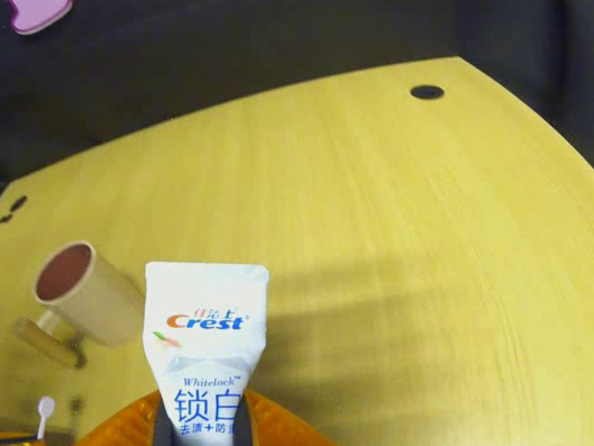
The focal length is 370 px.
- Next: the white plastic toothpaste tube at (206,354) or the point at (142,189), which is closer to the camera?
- The white plastic toothpaste tube at (206,354) is nearer.
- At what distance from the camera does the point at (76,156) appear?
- 678 mm, roughly.
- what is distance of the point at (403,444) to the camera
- I'd say 203 mm.
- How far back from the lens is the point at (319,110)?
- The camera is 562 mm from the point at (319,110).
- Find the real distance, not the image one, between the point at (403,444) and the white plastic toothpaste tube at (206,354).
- 185 mm
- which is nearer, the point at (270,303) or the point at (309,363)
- The point at (309,363) is closest.
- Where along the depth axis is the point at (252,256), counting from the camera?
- Approximately 372 mm.
